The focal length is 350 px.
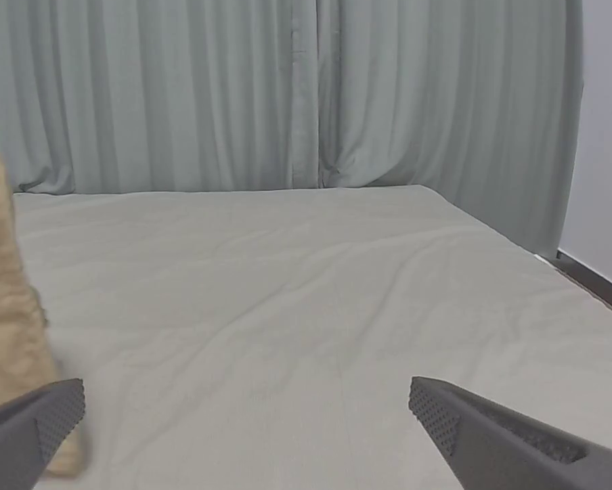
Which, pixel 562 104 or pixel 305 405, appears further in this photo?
pixel 562 104

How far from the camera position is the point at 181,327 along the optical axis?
57.1 cm

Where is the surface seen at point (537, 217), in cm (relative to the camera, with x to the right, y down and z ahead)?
(115.4, -11.1, 161.5)

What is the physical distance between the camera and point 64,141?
49.69 inches

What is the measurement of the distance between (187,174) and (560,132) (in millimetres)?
1731

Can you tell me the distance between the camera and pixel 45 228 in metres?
0.935

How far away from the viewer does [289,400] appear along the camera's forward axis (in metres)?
0.446

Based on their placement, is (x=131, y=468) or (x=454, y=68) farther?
(x=454, y=68)

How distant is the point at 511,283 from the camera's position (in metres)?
0.749

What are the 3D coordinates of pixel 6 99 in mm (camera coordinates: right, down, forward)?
(-1267, -605, 1078)

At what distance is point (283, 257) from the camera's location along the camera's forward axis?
2.788ft

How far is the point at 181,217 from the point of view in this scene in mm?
1098

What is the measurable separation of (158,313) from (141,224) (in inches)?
20.54

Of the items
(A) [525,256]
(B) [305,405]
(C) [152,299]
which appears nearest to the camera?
(B) [305,405]

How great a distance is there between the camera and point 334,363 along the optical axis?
0.514 m

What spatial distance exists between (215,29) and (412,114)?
2.804ft

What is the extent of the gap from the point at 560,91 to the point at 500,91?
13.59 inches

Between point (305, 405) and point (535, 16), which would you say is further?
point (535, 16)

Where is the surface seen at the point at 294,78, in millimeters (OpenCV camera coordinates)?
(-30, -639, 1271)

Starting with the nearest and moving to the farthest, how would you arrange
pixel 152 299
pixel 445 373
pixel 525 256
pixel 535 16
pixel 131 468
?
pixel 131 468 → pixel 445 373 → pixel 152 299 → pixel 525 256 → pixel 535 16

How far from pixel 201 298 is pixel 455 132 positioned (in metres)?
1.302

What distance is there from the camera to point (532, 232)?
5.399ft

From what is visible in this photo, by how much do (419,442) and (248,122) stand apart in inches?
50.18
